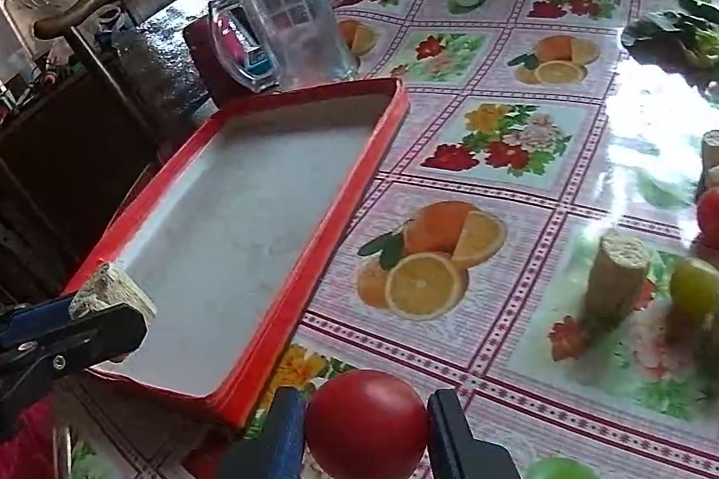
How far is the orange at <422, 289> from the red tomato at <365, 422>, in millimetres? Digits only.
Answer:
154
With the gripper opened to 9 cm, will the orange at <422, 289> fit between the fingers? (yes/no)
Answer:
yes
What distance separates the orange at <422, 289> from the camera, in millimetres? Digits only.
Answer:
261
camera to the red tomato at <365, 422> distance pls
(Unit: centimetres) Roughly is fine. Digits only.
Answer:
11
